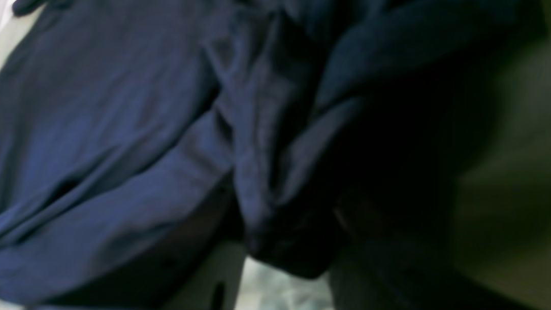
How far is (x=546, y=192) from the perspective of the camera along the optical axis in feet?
0.279

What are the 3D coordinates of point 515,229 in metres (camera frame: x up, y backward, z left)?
(-0.025, -0.088, -0.080)

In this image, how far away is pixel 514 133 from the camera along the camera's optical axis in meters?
0.091

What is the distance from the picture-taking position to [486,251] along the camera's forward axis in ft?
0.303

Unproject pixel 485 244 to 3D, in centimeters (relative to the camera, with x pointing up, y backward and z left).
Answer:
(-3.1, -9.3, -7.3)

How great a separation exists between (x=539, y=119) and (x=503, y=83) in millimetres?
18

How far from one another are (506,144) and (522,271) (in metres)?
0.043

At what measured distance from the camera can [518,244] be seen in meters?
0.088

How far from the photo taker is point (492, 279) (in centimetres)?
9.1

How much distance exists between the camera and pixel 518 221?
88 mm

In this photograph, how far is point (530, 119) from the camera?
0.089 metres

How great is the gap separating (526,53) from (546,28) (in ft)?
0.037

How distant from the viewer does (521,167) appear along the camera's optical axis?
8.9 cm

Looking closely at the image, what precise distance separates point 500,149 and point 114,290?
11.6cm

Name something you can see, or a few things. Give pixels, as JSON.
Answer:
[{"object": "T-shirt", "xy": [274, 185]}]
